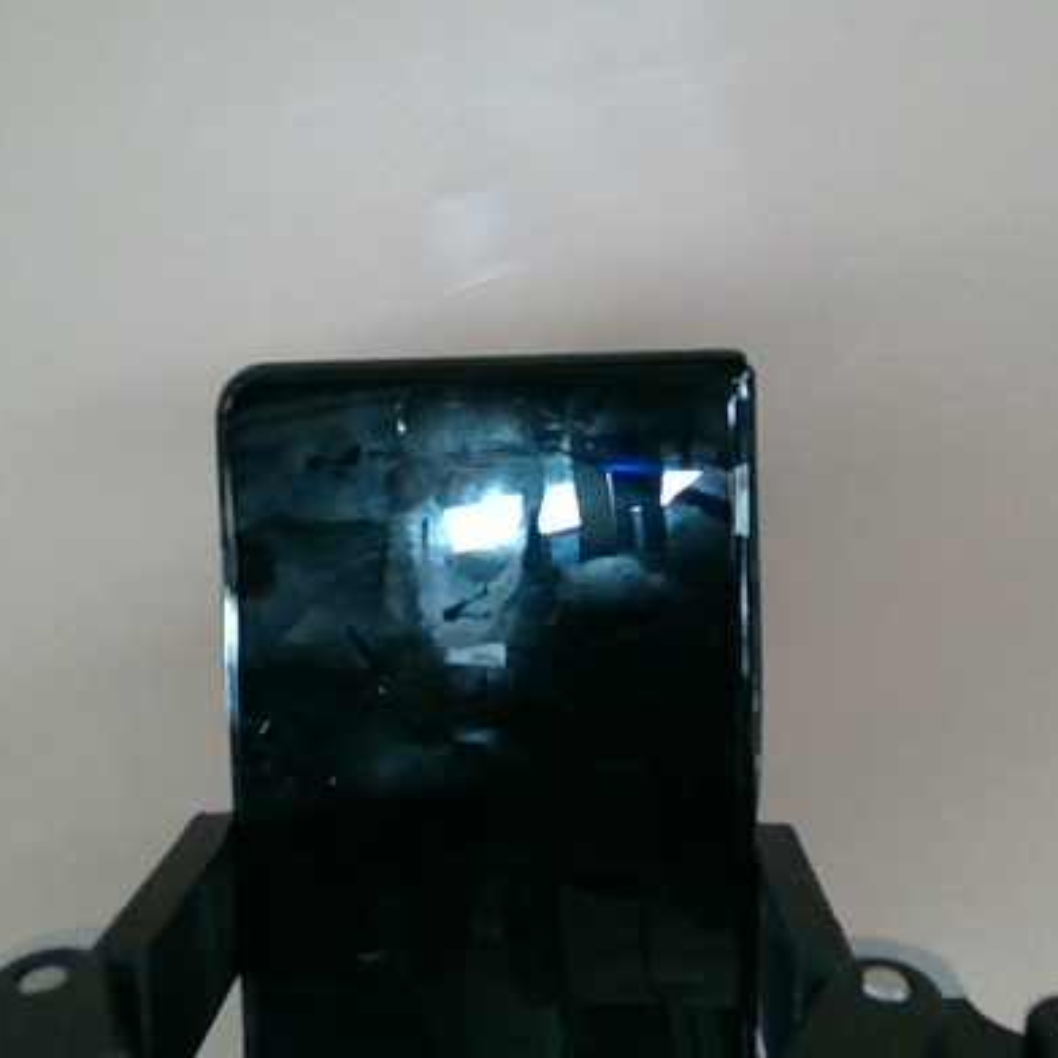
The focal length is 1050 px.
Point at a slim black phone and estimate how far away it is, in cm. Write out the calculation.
Location: (488, 558)
Endpoints: (233, 736), (758, 725)
Span in the image = √((758 − 233)² + (736 − 725)²) = 525 px
Real span ≈ 6.7 cm
Distance = focal length × real span ÷ span in the image = 1050 × 6.7 ÷ 525 = 13.4 cm
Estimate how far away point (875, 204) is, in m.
0.361
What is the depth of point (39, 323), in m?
0.358
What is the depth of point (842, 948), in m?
0.117
